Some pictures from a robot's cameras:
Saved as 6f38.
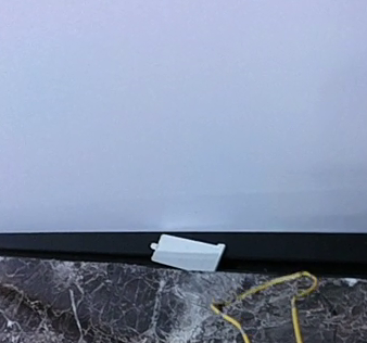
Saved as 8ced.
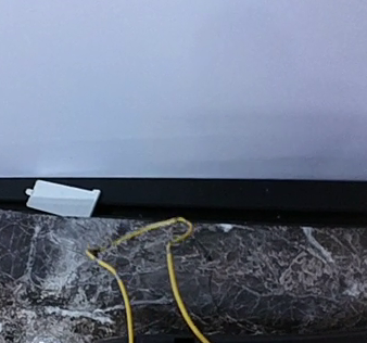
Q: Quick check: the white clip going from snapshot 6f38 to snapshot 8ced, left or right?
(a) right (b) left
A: b
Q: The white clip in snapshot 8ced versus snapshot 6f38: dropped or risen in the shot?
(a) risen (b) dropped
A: a
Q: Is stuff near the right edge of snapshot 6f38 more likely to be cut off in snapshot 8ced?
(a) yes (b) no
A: b
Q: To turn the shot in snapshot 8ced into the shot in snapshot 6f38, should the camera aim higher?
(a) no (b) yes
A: b
